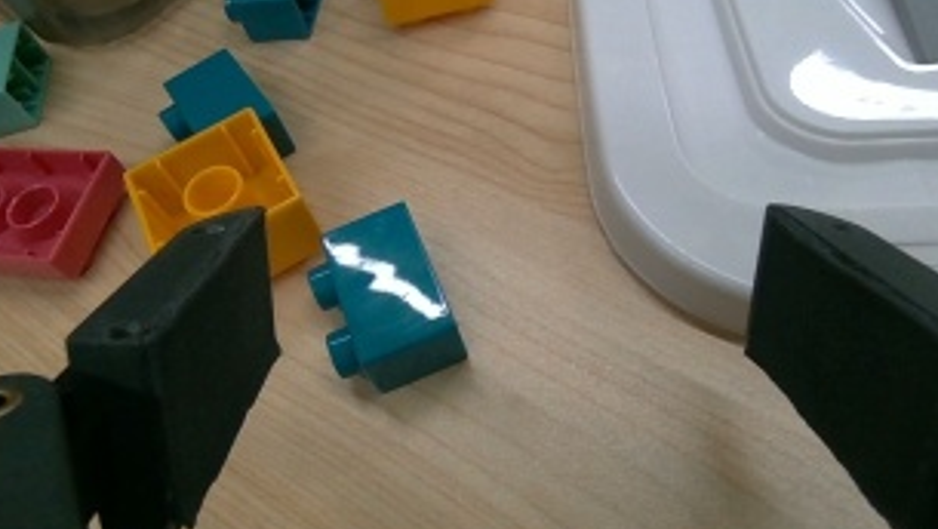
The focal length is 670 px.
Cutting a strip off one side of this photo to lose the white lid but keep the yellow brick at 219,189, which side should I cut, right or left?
right
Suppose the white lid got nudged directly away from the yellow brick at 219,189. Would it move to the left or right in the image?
right
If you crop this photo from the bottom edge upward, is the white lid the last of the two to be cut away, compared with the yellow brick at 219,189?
yes
